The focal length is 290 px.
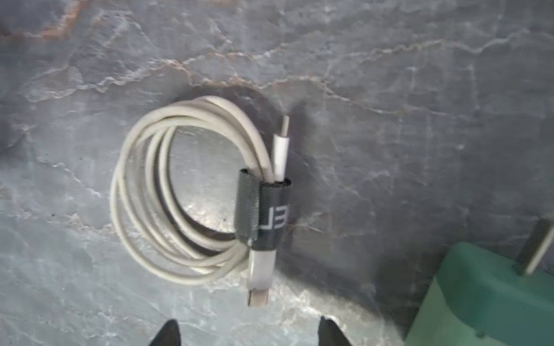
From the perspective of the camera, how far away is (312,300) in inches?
4.86

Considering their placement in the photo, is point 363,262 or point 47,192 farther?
point 47,192

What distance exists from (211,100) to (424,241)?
3.57 inches

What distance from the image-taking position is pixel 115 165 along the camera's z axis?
13.8 centimetres

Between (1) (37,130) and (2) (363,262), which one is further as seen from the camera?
(1) (37,130)

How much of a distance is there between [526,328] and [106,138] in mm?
167

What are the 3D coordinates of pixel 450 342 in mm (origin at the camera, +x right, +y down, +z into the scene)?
(49, 45, 90)

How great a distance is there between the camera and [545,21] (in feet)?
0.302

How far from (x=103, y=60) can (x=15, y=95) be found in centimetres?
6.6

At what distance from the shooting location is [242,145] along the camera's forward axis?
10.6cm

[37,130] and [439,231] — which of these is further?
[37,130]

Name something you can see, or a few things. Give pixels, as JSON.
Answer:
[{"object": "white cable coil", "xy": [189, 189]}]

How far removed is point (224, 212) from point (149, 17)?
8.5 centimetres

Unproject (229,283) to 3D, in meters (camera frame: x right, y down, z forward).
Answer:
(-0.022, 0.047, 0.132)

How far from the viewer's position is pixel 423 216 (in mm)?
108

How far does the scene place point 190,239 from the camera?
0.131m

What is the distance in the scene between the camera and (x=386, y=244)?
11.3 cm

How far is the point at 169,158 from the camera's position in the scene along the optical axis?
12.9 cm
